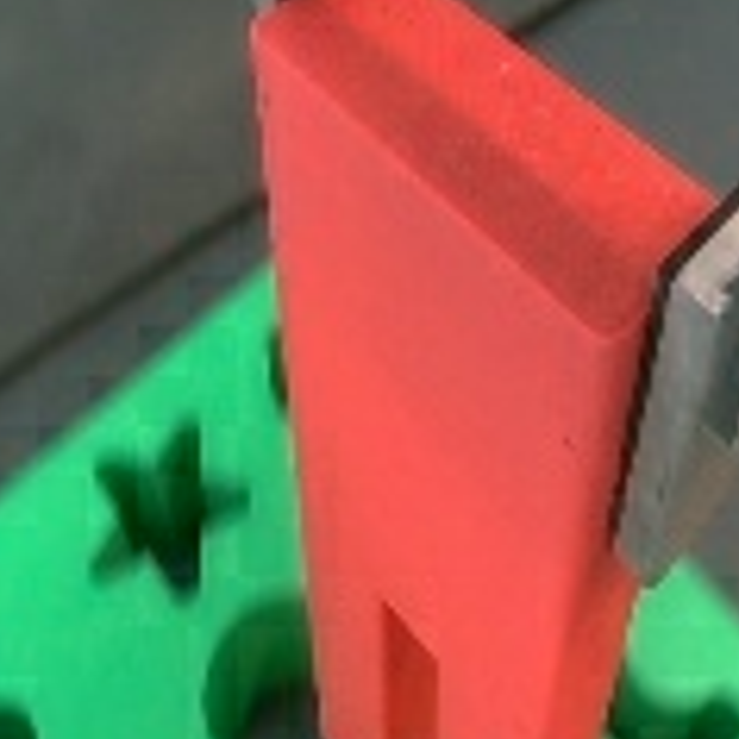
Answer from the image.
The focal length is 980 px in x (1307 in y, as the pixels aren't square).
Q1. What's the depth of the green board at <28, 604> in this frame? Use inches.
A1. 12.7 inches

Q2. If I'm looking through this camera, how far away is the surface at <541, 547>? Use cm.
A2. 13.4 centimetres

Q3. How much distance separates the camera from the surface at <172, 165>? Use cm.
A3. 45.7 centimetres

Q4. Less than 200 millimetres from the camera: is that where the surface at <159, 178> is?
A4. nope

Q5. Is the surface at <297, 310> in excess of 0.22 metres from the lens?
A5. nope

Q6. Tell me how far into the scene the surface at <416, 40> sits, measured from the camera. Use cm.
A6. 13.8 centimetres

